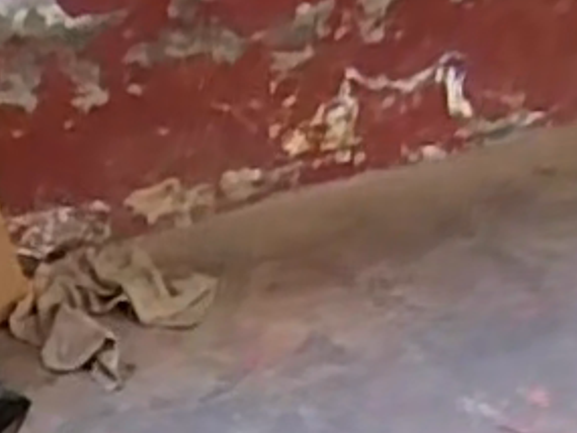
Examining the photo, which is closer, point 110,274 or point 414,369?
point 414,369

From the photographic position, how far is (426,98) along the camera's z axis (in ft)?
7.25

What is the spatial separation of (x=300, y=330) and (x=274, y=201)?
1.509 feet

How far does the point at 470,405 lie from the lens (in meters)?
1.50

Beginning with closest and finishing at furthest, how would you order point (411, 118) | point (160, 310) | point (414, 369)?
1. point (414, 369)
2. point (160, 310)
3. point (411, 118)

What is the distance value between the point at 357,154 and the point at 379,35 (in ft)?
0.74

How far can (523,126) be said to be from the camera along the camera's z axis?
7.677 feet

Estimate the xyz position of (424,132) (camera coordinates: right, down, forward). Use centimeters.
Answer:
(25.5, -15.8, 224.3)

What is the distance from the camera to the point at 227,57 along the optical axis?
6.628 ft

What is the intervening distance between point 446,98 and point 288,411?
894 mm

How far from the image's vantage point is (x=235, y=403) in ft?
5.06

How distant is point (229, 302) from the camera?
1.76 meters

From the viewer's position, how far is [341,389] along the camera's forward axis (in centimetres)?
155.9

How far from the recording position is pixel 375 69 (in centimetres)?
214.5

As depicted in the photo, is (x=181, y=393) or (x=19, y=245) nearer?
(x=181, y=393)

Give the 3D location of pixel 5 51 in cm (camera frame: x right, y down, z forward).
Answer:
(-44.5, -25.9, 183.5)

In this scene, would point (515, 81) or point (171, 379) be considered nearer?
point (171, 379)

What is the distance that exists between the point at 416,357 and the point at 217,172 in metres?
0.60

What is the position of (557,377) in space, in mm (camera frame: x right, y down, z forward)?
(348, 208, 1538)

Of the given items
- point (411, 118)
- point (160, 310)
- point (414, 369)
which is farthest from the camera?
point (411, 118)

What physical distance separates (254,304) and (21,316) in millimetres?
361

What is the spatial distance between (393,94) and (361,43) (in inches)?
5.02

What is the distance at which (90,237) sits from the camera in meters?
1.99
